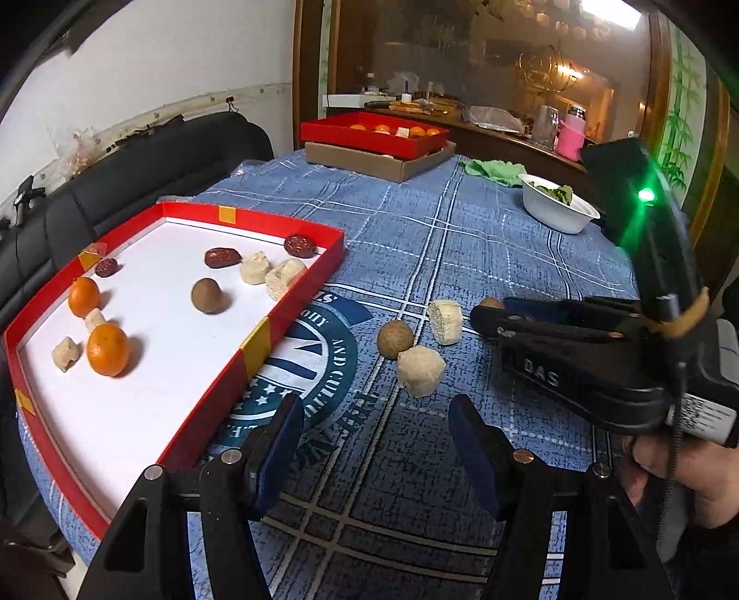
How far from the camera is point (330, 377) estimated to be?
6.41 inches

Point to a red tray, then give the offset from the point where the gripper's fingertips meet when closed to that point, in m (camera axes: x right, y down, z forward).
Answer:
(285, 314), offset (-0.053, -0.043, 0.039)

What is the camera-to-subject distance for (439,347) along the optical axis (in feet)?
0.605

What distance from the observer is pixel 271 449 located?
7.7cm

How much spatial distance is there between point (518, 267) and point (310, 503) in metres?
0.274

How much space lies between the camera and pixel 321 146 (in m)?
0.424

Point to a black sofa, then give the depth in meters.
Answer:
(153, 171), 0.724 meters

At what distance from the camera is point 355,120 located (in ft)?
1.851

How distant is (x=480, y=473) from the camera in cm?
7.4

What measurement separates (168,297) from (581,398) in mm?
263

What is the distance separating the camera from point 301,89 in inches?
39.38

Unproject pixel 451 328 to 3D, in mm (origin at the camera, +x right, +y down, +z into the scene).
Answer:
(49, 1, 171)

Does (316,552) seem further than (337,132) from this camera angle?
No

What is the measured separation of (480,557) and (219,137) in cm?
140.4

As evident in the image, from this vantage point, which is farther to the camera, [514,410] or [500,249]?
[500,249]

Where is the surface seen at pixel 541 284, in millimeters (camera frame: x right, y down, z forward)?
(169, -43, 247)

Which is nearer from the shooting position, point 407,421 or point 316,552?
point 316,552

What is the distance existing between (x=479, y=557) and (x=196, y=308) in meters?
0.221

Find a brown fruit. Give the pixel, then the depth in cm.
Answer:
[395, 339], 16.4 cm

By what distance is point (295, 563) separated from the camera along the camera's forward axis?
89mm
